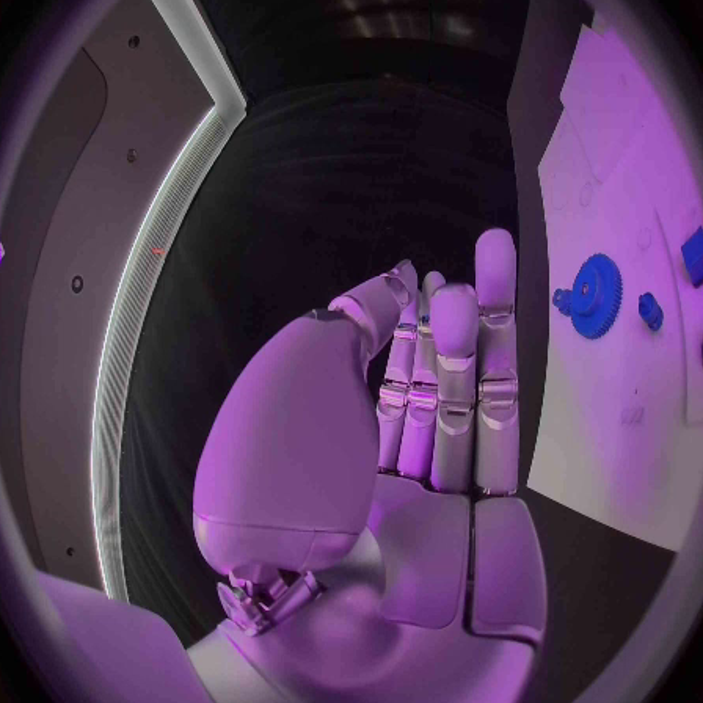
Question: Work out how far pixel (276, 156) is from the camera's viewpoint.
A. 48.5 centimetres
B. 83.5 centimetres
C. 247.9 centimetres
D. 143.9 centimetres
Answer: B

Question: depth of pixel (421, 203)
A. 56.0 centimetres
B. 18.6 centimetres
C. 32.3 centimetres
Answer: A

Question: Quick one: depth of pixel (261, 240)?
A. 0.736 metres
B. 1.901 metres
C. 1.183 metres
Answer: A

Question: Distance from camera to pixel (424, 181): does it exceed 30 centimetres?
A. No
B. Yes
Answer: B

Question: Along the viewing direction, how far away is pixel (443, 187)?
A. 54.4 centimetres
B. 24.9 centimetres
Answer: A

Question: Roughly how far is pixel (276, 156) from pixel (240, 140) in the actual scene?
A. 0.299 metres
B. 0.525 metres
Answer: B

